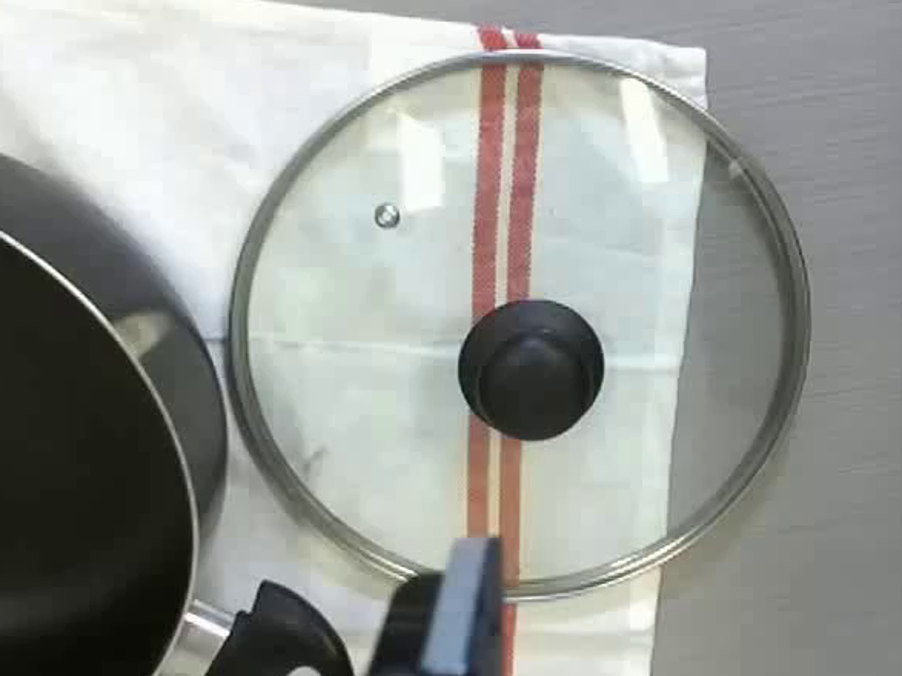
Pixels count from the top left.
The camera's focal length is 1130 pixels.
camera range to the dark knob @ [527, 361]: 43 cm
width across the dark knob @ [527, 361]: 6 cm
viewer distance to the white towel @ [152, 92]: 44 cm
